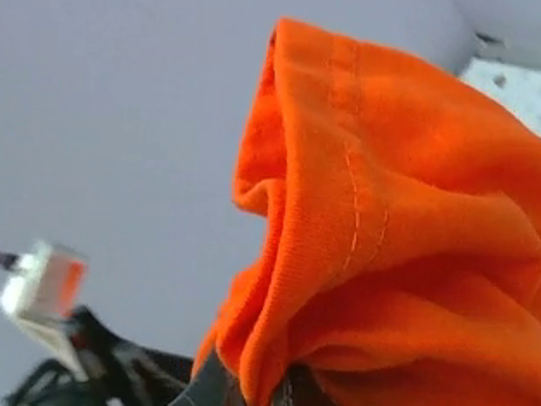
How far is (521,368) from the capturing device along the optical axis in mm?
128

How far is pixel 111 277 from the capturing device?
773 mm

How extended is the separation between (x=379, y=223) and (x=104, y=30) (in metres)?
0.616

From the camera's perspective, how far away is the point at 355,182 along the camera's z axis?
0.405 ft

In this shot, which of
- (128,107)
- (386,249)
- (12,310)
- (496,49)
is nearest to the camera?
(386,249)

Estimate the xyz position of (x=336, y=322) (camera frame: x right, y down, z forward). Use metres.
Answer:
(0.012, 0.022, 0.125)

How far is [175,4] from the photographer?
2.339 feet

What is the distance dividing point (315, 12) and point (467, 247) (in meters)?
0.698

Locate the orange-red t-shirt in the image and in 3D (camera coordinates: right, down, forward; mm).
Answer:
(460, 294), at (39, 19, 140)

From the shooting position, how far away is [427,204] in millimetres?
132

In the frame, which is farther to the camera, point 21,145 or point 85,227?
point 85,227

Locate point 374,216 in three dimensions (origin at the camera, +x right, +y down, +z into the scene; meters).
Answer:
(0.018, 0.003, 0.121)

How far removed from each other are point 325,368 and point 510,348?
1.48 inches

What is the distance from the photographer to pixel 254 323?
0.368 ft

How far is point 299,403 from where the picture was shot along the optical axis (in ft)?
0.326

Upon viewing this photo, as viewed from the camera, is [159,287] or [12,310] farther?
[159,287]

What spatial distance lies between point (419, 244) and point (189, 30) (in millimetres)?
638

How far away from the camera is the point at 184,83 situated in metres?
0.745
